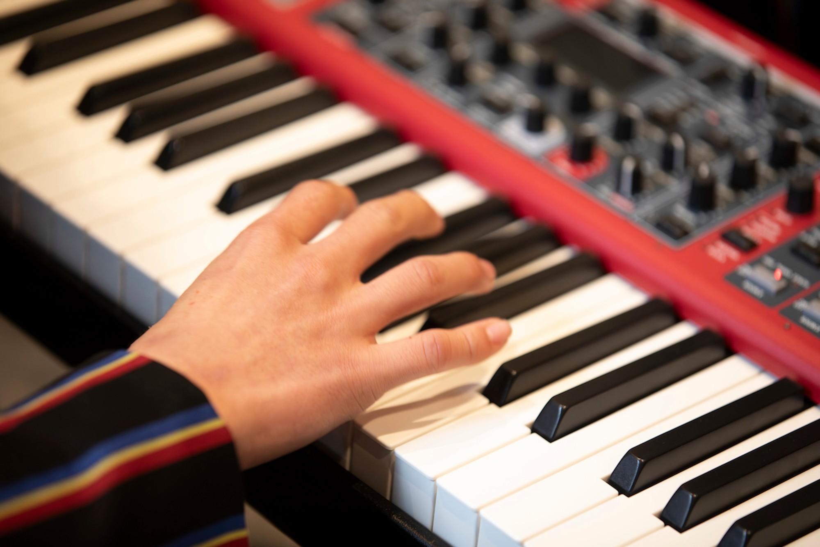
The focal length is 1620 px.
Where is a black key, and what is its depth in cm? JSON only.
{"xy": [577, 351], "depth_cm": 69.0}
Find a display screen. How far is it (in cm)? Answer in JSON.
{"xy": [594, 58], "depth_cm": 83.9}
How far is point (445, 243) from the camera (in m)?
0.75
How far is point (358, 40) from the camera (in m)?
0.85
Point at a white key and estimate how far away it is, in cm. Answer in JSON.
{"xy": [494, 429], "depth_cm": 65.8}
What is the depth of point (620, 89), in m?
0.82
